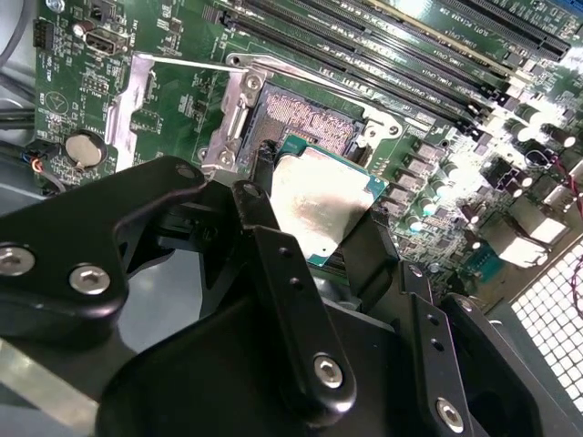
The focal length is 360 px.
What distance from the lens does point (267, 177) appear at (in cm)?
13.2

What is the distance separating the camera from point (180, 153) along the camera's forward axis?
21.4 cm

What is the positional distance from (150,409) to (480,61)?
0.183 metres

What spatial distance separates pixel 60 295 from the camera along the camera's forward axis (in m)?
0.058

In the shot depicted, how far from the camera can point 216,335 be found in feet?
0.227

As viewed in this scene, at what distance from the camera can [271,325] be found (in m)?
0.072

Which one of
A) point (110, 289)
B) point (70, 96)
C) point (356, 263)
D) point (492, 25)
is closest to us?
point (110, 289)

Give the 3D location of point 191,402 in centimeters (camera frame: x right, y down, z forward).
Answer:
(-1.6, 3.0, 5.7)

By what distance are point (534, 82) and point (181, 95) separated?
0.619 feet

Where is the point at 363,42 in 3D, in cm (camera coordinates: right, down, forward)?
(3.6, -8.6, 17.7)

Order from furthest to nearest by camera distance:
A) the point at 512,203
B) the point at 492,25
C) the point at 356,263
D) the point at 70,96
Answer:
the point at 512,203
the point at 70,96
the point at 492,25
the point at 356,263

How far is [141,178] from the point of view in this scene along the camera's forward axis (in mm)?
94

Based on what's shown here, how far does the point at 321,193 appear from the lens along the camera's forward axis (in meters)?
0.148

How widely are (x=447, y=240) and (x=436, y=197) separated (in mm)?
38

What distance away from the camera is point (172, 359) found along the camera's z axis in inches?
2.42

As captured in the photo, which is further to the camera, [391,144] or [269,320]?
[391,144]

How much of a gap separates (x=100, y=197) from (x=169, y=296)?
0.445 feet

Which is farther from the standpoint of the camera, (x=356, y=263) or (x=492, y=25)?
(x=492, y=25)

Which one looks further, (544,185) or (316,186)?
(544,185)

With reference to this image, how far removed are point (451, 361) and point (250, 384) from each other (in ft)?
0.161

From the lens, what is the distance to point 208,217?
4.20 inches

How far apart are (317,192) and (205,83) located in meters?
0.093

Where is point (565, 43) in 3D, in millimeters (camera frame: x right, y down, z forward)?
(129, -82, 168)
